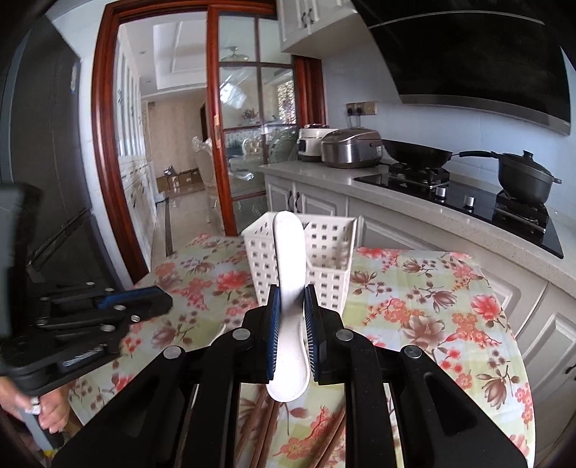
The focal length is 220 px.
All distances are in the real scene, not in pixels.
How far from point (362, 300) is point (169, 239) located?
2627 mm

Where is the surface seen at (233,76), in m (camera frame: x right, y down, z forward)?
(-0.392, -1.118, 1.209)

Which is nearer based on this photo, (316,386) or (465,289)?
(316,386)

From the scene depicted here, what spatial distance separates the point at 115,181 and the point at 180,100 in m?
4.919

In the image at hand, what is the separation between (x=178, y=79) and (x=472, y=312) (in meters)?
5.249

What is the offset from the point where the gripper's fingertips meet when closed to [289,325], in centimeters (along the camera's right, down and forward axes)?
(-0.1, 1.4, -0.8)

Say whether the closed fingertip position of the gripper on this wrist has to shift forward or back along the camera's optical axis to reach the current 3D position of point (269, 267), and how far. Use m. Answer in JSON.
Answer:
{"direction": "forward", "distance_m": 0.191}

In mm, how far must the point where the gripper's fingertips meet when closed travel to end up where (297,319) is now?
13

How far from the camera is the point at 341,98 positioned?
4.361 feet

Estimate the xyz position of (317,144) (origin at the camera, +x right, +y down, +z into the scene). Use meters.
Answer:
(0.171, -0.575, 1.287)

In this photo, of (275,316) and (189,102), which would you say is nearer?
(275,316)

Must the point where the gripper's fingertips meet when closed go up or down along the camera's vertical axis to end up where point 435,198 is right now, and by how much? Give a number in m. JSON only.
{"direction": "up", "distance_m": 0.161}

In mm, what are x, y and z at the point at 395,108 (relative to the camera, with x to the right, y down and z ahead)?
(606, -737, 1010)

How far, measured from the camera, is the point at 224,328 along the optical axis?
1.091ft

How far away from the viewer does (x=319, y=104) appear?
58.24 inches

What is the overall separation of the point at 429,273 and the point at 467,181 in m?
0.740

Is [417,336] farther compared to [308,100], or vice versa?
[308,100]

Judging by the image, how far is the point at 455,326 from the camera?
27.5 cm

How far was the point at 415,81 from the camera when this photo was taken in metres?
0.717

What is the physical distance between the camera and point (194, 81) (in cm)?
351.7

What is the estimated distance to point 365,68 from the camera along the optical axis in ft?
3.442

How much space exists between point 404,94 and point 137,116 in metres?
3.218

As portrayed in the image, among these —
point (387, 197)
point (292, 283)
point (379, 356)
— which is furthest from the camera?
point (387, 197)

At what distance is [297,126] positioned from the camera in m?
1.595

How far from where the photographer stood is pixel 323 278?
29.5 centimetres

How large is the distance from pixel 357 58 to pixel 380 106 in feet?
1.292

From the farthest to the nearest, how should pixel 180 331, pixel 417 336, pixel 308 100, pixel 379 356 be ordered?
pixel 308 100 → pixel 180 331 → pixel 417 336 → pixel 379 356
